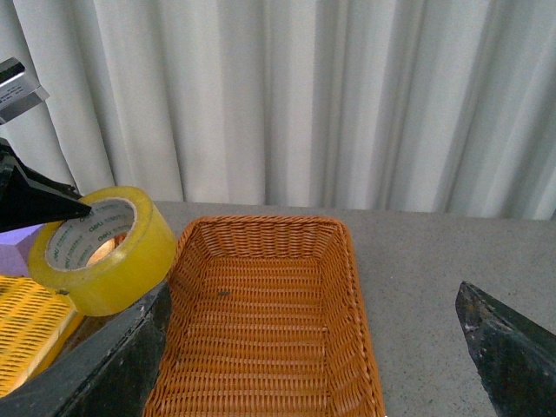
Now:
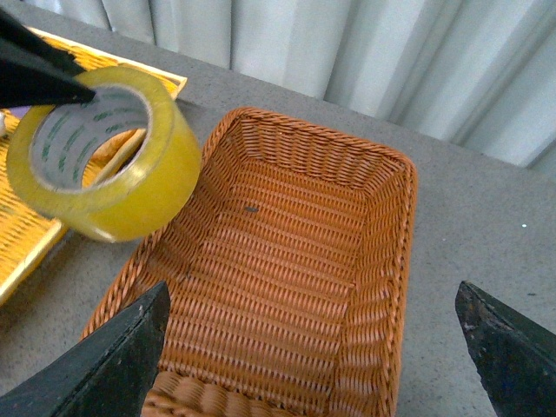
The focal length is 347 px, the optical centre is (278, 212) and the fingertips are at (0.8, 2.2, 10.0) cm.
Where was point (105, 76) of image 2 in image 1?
[97, 195]
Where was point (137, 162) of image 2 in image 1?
[129, 237]
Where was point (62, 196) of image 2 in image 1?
[76, 272]
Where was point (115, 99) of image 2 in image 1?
[105, 210]
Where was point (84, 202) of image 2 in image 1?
[93, 272]
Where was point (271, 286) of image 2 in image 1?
[255, 347]
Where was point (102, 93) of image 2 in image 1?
[96, 207]
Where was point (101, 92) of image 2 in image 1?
[95, 207]
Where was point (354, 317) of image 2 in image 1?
[332, 350]
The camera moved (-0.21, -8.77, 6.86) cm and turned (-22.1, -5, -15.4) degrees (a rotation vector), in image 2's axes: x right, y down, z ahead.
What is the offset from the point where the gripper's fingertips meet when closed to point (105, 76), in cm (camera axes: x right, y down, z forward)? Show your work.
Same point in image 1: (97, 195)
Lens distortion: small
Without the rotation = (97, 195) rotated by (22.1, 5, 15.4) degrees = (145, 6)
Parallax in y = 6 − 76 = -70 px
Pixels from centre = 6 − 212 = -206 px
Depth = (focal length × move down − pixels from centre × move ahead) ÷ parallax = (347 × (-8.77) − (-206) × 6.86) ÷ (-70) = (-3043.19 − (-1413.16)) ÷ (-70) = -1630.03 ÷ (-70) = 23.3 cm
Right of the camera = (x − centre x) × depth ÷ focal length = (105 − 278) × 23.3 ÷ 347 = -11.6 cm
Down from the camera = (y − centre y) × depth ÷ focal length = (76 − 212) × 23.3 ÷ 347 = -9.1 cm
From the fingertips = (right, down, depth) − fingertips = (-11.6, -9.1, 23.3) − (0.8, 2.2, 10.0) = (-12.4, -11.3, 13.3) cm
Between the fingers? no
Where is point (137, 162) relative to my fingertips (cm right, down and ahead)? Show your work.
Same point in image 1: (129, 237)
Lens distortion: small
Without the rotation = (129, 237) rotated by (22.1, 5, 15.4) degrees = (172, 63)
Parallax in y = 63 − 162 = -99 px
Pixels from centre = 63 − 212 = -149 px
Depth = (focal length × move down − pixels from centre × move ahead) ÷ parallax = (347 × (-8.77) − (-149) × 6.86) ÷ (-99) = (-3043.19 − (-1022.14)) ÷ (-99) = -2021.05 ÷ (-99) = 20.4 cm
Right of the camera = (x − centre x) × depth ÷ focal length = (137 − 278) × 20.4 ÷ 347 = -8.3 cm
Down from the camera = (y − centre y) × depth ÷ focal length = (162 − 212) × 20.4 ÷ 347 = -2.9 cm
From the fingertips = (right, down, depth) − fingertips = (-8.3, -2.9, 20.4) − (0.8, 2.2, 10.0) = (-9.1, -5.1, 10.4) cm
Between the fingers? no
